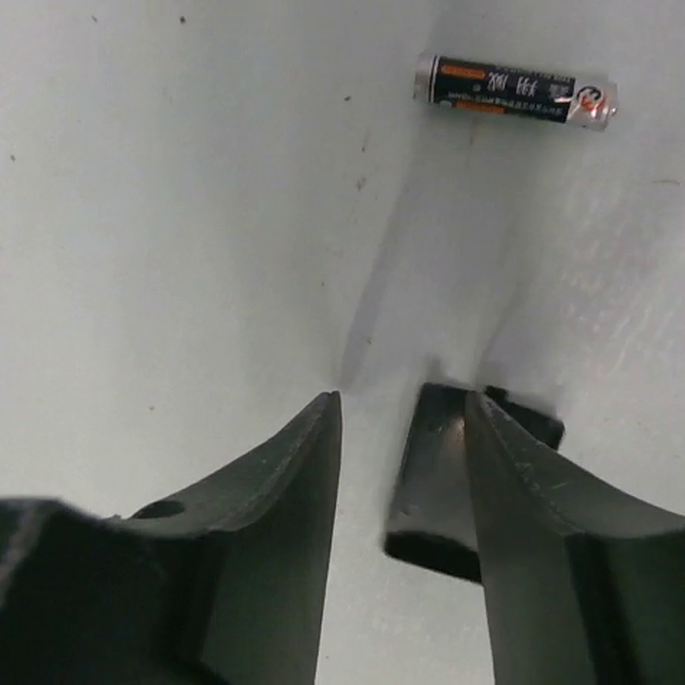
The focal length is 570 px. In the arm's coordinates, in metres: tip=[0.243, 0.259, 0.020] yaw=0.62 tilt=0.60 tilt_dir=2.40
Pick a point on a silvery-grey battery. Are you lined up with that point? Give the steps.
Silvery-grey battery: at (584, 101)
Going straight down, the gripper lands at: (405, 399)
Gap right in the picture ~ 0.040 m
Gap up in the picture ~ 0.073 m
Picture right, in the arm's axes = (cos(yaw), sin(yaw)) = (cos(0.62), sin(0.62)) = (0.814, 0.581)
Picture up, in the arm's axes = (-sin(yaw), cos(yaw)) = (-0.581, 0.814)
Move = gap right * picture right + gap up * picture up = 0.040 * (0.814, 0.581) + 0.073 * (-0.581, 0.814) = (-0.010, 0.083) m
Goal = tip + move = (0.243, 0.259) + (-0.010, 0.083) = (0.233, 0.342) m
Length of the move = sqrt((-0.010)**2 + 0.083**2) = 0.084 m
Lined up (within 0.02 m)? 0.084 >= 0.02, so no
